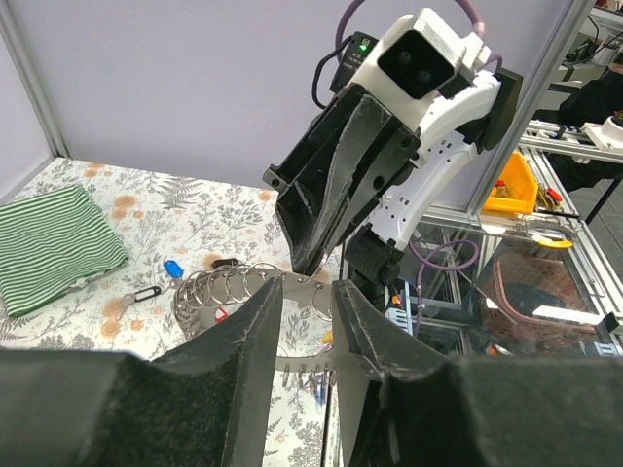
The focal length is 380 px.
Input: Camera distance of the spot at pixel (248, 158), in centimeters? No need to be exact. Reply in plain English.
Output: The distance between the lens and the spot at pixel (248, 158) is 90 centimeters.
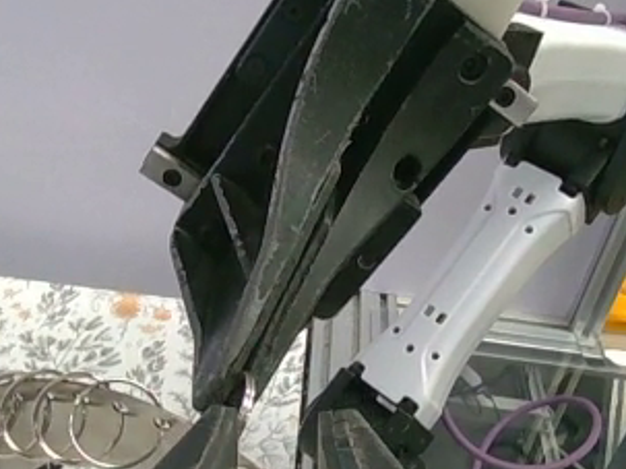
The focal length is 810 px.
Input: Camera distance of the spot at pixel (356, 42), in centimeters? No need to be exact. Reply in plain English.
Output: The distance between the lens and the spot at pixel (356, 42) is 21 centimeters.
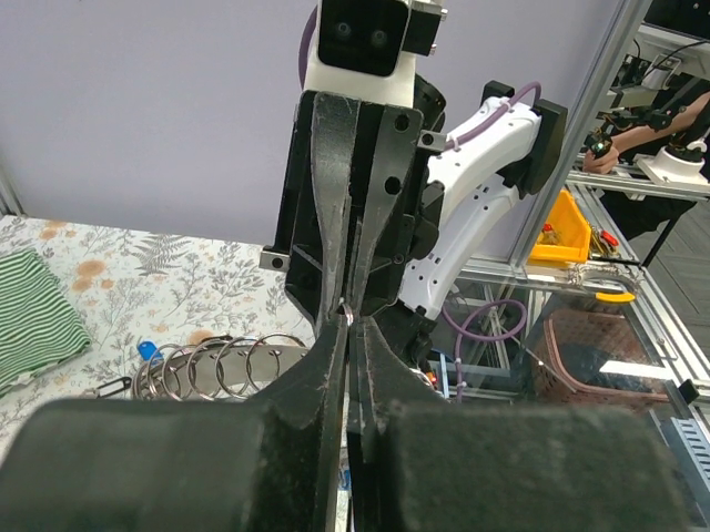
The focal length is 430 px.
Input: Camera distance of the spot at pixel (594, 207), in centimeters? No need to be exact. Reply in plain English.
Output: The distance between the lens and the spot at pixel (594, 207) is 109 centimeters.
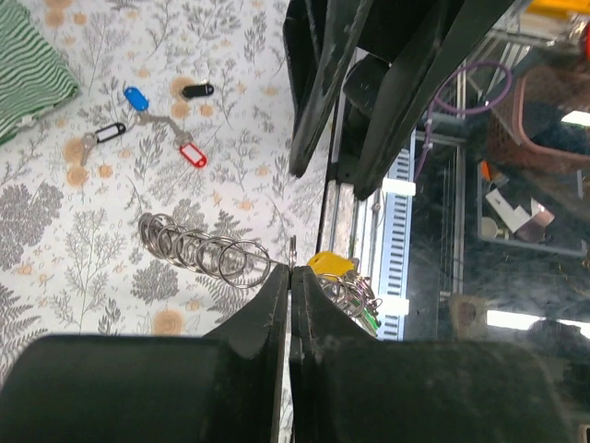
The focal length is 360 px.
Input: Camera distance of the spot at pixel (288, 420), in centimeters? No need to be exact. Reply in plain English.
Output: The distance between the lens and the spot at pixel (288, 420) is 9 centimeters.
